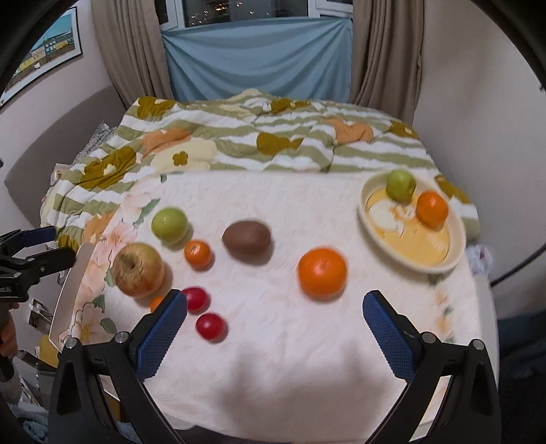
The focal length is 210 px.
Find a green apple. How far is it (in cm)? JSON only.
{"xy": [400, 184], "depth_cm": 28.5}
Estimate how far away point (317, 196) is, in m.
0.33
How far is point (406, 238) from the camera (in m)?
0.27
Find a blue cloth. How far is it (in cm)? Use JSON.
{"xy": [255, 61], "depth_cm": 107.6}
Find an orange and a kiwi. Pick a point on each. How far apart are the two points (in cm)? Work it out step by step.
Orange: at (432, 209), depth ~ 25.4 cm
Kiwi: at (246, 237), depth ~ 24.8 cm
Offset across the image ~ 27.8 cm
Depth offset = 25.4 - 24.8 = 0.6 cm
Distance = sqrt(offset across the image**2 + depth offset**2) = sqrt(27.8**2 + 0.6**2) = 27.8 cm
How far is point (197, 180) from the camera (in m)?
0.38
